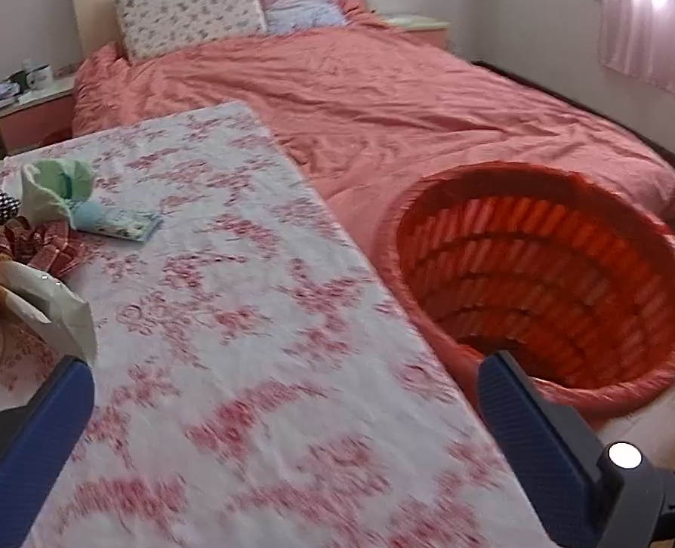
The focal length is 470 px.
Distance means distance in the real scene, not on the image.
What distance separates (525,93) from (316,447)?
146.7 centimetres

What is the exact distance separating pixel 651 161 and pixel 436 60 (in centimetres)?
95.4

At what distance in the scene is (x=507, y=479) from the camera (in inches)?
7.67

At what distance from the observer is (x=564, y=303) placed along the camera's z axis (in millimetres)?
476

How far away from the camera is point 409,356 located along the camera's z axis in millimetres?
254

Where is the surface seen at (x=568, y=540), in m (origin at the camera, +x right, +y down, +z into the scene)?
(0.045, 0.051, 0.070)

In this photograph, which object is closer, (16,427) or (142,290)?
(16,427)

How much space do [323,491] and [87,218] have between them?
0.283m

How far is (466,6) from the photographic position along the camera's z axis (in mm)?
2744

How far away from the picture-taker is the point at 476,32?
9.531 feet

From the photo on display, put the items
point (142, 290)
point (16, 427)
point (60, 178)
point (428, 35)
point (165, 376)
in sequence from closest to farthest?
point (16, 427) → point (165, 376) → point (142, 290) → point (60, 178) → point (428, 35)

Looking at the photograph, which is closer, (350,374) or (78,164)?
(350,374)

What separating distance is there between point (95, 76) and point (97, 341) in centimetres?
179.0

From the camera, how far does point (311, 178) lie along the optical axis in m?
0.924

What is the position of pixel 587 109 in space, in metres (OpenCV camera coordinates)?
(1.561, -0.954, 2.421)

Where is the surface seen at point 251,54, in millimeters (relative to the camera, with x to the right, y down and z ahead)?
(-338, -895, 1727)

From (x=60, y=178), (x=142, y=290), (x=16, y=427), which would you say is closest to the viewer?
(x=16, y=427)

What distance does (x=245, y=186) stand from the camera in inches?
15.69

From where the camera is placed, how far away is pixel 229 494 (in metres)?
0.190

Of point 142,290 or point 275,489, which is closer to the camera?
point 275,489

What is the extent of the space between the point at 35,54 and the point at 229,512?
2.465m

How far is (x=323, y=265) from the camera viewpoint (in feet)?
1.031

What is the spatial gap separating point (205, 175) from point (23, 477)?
377 millimetres
